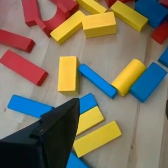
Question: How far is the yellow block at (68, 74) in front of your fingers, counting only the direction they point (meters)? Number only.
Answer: 0.157

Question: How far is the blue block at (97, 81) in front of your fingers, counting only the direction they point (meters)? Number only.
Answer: 0.152

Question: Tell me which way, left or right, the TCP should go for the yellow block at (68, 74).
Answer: left

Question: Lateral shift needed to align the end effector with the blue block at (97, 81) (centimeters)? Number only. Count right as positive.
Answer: -2.8

